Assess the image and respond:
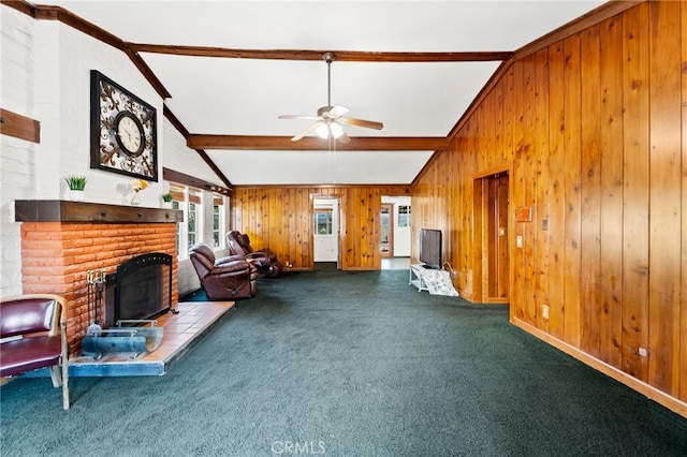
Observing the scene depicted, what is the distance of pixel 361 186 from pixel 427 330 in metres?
5.22

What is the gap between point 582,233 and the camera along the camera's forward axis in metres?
2.74

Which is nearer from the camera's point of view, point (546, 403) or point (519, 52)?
point (546, 403)

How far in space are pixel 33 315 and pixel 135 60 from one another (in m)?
2.98

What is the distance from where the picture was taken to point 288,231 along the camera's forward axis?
8047 mm

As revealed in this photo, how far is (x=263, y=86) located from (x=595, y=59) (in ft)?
12.3

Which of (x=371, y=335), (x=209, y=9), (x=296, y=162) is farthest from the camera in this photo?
(x=296, y=162)

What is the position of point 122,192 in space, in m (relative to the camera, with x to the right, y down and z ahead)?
(-2.53, -0.41, 3.25)

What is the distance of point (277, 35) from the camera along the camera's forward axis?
9.89 feet

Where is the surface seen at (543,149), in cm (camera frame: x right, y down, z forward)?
(226, -89, 320)

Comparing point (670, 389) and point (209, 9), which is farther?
point (209, 9)

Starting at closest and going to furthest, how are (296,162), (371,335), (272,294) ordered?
(371,335) < (272,294) < (296,162)

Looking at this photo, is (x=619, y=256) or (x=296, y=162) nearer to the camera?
(x=619, y=256)

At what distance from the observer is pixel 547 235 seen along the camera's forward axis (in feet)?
10.4

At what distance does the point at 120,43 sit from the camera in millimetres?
3152

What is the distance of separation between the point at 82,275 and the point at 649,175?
4867mm

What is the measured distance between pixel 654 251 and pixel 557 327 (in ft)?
4.17

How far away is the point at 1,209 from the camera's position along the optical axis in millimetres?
2291

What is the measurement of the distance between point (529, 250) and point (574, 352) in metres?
1.16

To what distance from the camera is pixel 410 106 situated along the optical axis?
457 centimetres

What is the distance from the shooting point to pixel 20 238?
2.44 m

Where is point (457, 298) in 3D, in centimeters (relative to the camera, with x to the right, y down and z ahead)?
(199, 123, 493)

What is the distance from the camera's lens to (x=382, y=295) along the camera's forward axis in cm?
516
